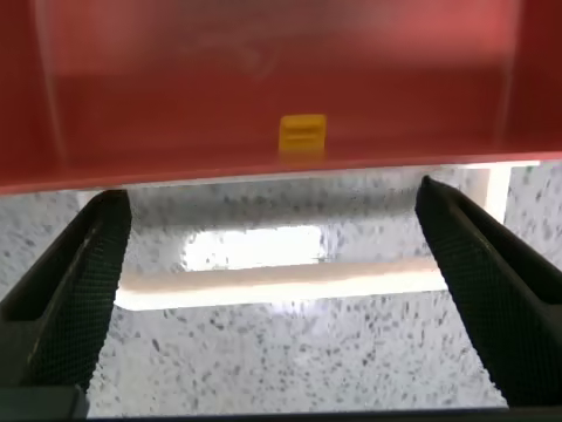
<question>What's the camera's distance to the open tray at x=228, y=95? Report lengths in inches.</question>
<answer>6.1 inches</answer>
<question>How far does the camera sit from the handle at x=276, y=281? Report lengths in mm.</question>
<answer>182 millimetres</answer>
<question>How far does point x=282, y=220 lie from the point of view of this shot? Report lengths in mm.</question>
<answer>181 millimetres</answer>
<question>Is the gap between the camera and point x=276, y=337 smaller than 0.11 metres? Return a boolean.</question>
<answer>False</answer>
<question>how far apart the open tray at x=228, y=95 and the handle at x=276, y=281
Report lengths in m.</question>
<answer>0.088 metres</answer>
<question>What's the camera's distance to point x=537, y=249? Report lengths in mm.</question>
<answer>205 millimetres</answer>
